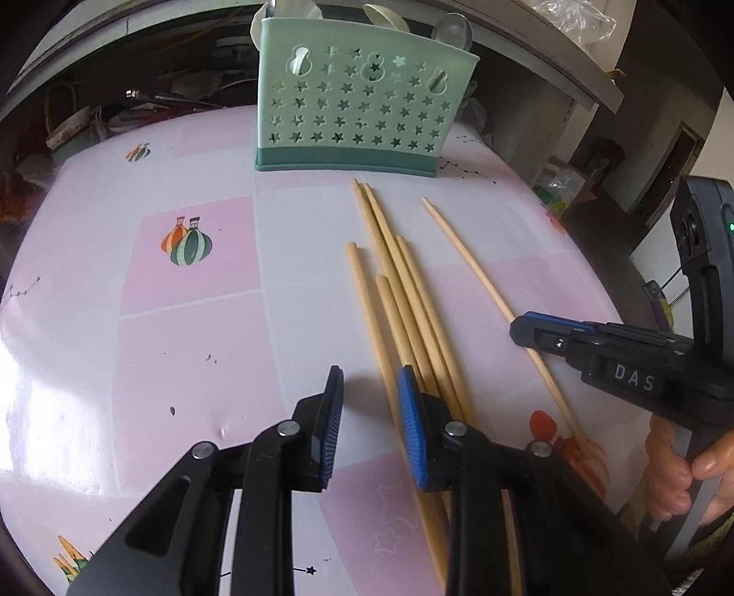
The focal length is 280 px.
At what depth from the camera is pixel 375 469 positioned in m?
0.109

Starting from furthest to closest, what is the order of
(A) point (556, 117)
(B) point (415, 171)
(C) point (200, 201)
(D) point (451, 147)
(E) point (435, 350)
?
(A) point (556, 117), (D) point (451, 147), (B) point (415, 171), (C) point (200, 201), (E) point (435, 350)

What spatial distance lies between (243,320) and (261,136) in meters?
0.163

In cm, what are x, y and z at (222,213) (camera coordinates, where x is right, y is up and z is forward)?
(-10.7, 7.0, 18.0)

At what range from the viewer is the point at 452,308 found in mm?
170

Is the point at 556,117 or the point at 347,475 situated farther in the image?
the point at 556,117

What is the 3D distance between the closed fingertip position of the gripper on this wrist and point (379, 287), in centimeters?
5.9

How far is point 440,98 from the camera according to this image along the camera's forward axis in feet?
0.637

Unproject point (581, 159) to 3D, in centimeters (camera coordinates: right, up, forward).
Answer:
(302.9, 210.4, 270.0)

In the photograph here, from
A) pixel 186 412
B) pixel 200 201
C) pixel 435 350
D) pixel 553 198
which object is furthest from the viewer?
pixel 553 198

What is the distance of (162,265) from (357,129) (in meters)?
0.190

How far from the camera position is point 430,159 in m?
0.253

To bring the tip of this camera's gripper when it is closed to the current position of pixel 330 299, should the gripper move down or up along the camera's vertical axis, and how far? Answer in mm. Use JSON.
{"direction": "up", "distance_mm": 40}

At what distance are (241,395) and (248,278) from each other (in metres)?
0.069

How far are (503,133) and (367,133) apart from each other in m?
0.494

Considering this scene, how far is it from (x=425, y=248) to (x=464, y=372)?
95 mm

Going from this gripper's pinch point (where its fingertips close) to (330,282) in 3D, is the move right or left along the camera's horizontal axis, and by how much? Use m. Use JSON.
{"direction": "left", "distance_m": 0.021}

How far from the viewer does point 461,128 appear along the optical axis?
0.402m

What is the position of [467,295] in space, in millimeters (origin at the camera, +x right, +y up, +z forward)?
(66, 8, 179)

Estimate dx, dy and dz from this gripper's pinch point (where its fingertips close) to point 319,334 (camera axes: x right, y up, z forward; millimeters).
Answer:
(-24, 21, 12)

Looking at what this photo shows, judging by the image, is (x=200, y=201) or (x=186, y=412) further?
(x=200, y=201)

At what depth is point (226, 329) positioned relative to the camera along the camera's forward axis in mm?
133

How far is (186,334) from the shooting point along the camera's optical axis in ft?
0.412

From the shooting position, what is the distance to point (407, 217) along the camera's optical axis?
0.214 meters

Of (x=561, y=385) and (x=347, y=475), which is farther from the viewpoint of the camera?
(x=561, y=385)

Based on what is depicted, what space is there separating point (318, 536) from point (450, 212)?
0.251 m

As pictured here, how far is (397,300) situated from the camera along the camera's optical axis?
6.35 inches
